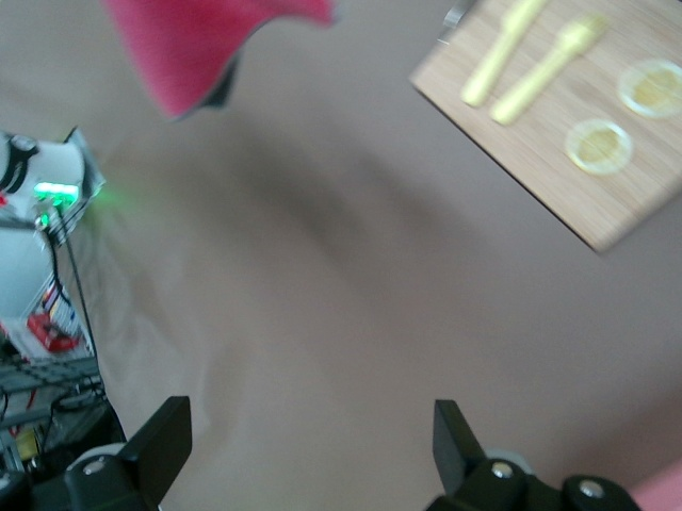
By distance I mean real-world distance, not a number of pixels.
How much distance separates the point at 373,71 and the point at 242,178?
28.7 cm

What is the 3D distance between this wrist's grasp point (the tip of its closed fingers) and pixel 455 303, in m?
0.420

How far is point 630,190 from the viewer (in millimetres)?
462

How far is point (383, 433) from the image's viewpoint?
0.590 m

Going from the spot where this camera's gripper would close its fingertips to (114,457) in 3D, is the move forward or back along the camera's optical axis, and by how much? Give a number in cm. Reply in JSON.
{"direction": "back", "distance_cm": 5.2}

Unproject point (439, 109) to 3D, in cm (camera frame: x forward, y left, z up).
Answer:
(56.8, -13.3, 20.5)

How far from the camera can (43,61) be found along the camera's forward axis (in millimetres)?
1065

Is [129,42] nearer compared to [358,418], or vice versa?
[129,42]

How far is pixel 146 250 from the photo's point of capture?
84.3cm

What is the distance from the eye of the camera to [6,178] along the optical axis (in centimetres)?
82.9

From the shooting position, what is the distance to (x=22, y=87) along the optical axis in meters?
1.109

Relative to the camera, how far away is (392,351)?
590 millimetres

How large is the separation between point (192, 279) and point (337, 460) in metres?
0.415

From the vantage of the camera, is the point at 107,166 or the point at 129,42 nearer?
the point at 129,42

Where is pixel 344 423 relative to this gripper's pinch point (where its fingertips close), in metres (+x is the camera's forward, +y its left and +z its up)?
(0.456, -0.013, -0.191)

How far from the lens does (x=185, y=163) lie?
2.625 ft

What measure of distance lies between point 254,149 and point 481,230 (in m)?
0.413

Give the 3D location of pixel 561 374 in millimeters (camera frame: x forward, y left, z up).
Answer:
(490, -260, -140)

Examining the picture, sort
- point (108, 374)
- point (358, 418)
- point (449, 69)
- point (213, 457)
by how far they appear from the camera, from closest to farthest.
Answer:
point (449, 69) < point (358, 418) < point (213, 457) < point (108, 374)

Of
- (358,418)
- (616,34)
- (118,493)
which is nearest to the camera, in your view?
(118,493)

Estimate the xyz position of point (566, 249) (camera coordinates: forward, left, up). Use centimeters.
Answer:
(49.3, -26.8, 0.9)

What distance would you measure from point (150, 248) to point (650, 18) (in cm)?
86.6

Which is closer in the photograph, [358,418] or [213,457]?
[358,418]

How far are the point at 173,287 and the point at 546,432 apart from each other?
2.207 feet

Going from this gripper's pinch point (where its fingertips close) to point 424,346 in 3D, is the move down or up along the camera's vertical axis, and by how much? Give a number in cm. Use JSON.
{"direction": "down", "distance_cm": 6.4}

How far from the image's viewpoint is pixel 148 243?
84.2 centimetres

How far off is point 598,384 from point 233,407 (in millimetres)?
558
